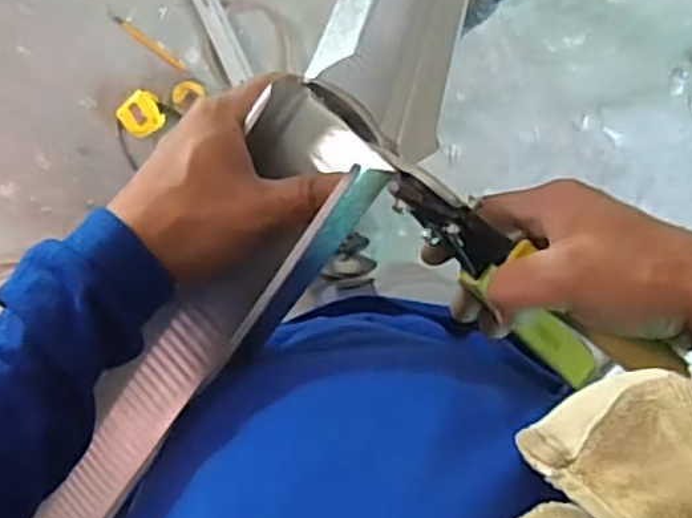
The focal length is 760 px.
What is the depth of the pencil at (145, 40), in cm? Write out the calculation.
Edges: (112, 17), (187, 71)
Physical size across the view ≈ 15.5 cm
Size in the image = √((187 − 112)² + (71 − 17)²) = 92 px
Distance from the camera = focal length × physical size / size in the image = 760 × 15.5 / 92 = 128.0 cm
